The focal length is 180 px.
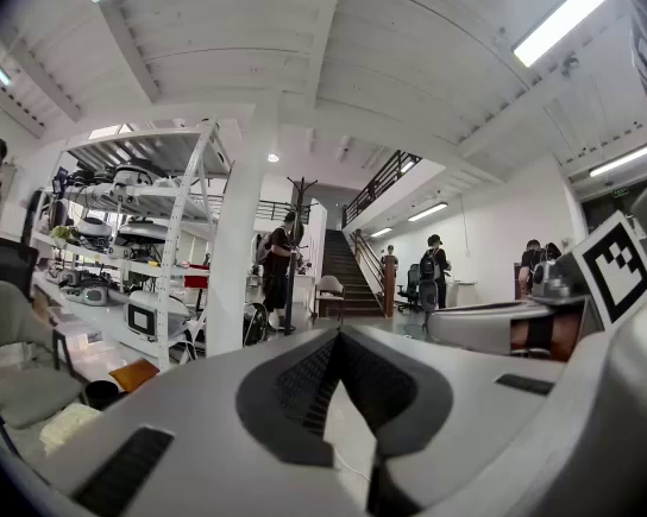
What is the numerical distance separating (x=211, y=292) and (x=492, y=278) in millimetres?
3434

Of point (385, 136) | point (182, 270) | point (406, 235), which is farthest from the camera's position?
point (406, 235)

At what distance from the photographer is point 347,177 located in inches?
252.04

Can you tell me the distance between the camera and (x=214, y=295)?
3.535 feet

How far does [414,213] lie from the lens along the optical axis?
12.407 ft

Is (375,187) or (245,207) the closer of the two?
(245,207)

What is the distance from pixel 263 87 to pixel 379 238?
4341 millimetres

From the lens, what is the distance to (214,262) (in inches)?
42.98

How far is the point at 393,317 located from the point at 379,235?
2530 millimetres

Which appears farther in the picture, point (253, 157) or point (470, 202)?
point (470, 202)

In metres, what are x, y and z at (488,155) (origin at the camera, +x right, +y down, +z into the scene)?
(2.097, -1.277, 1.545)

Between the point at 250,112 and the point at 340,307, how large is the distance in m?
2.820

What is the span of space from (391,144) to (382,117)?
30.8 cm

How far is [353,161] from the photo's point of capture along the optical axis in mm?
5820

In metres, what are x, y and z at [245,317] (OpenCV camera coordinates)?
(-0.687, 0.533, 1.500)

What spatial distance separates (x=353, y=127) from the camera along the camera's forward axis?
1.458 metres

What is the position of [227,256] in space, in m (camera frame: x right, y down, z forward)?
(-0.634, -0.009, 1.114)

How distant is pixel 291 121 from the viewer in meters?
1.418

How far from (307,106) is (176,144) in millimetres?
1171

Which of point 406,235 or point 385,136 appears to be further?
point 406,235

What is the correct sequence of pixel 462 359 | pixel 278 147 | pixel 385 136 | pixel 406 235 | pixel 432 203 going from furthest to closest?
pixel 278 147
pixel 406 235
pixel 432 203
pixel 385 136
pixel 462 359

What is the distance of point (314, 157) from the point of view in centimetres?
588.8

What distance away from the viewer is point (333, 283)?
9.141ft
